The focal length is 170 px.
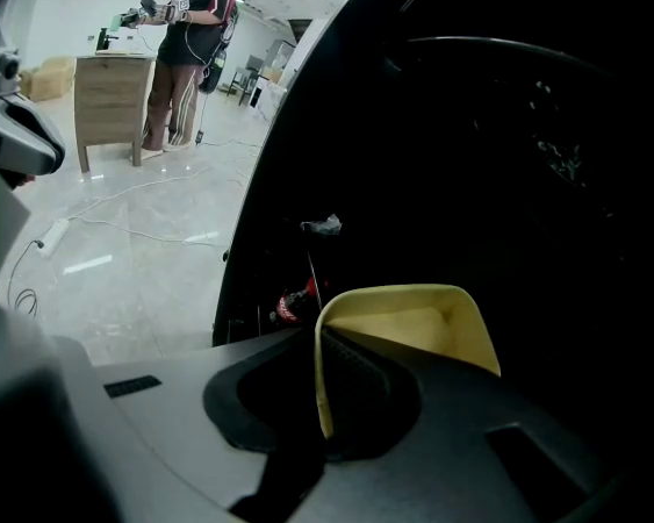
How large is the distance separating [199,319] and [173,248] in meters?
0.389

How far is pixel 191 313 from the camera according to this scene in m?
0.611

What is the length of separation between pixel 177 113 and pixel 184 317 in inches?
63.38

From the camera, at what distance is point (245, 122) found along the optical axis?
7.107ft

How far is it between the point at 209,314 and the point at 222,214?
0.648 metres

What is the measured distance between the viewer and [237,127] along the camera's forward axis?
1911 millimetres

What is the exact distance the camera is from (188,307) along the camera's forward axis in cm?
61.6

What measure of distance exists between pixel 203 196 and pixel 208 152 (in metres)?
0.715

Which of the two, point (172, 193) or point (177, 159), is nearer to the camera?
point (172, 193)

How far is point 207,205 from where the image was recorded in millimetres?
962

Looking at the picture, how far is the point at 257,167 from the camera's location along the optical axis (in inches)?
6.00

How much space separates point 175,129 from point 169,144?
0.478ft

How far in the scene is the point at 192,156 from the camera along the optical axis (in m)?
1.126

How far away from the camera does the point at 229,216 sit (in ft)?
3.313

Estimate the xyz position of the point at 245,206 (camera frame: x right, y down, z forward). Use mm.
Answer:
(-94, -63, 184)

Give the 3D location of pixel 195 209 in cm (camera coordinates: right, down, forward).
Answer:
(-80.6, -30.4, 89.2)

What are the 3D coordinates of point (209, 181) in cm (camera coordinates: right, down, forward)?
(-88.3, -58.5, 108.4)

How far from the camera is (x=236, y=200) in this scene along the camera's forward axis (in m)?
1.128

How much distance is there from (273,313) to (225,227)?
2.867 feet
